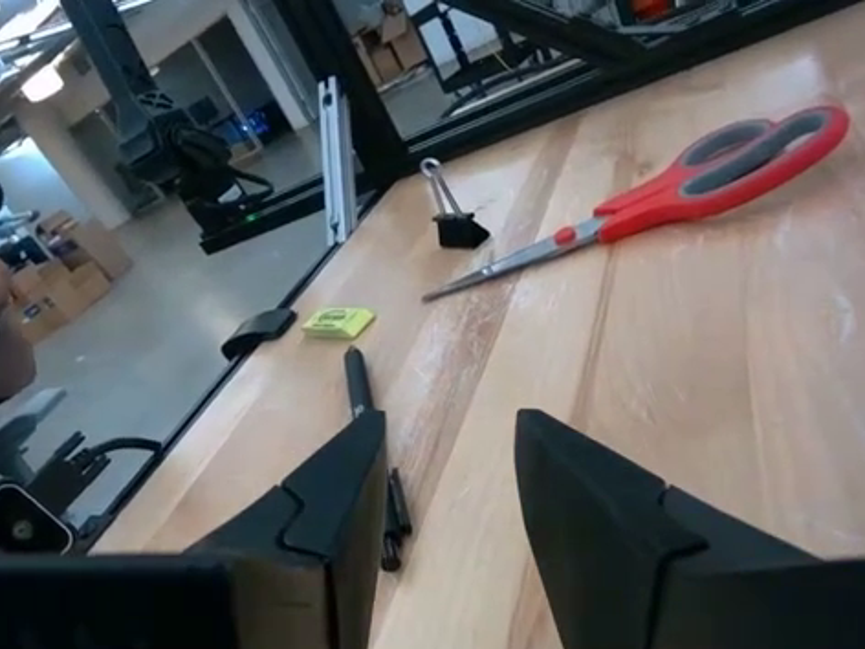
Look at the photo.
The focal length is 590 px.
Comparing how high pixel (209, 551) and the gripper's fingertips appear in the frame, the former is lower.
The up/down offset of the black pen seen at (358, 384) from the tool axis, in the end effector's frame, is 6.1 centimeters down.
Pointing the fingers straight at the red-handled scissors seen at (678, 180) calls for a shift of 11.9 centimeters right and 2.7 centimeters up.
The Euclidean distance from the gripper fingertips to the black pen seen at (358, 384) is 16.2 centimeters.
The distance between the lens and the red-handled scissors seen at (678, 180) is 26.4 centimeters.
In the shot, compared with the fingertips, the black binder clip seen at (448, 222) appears higher.
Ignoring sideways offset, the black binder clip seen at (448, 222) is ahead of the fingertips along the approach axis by 26.0 centimeters.
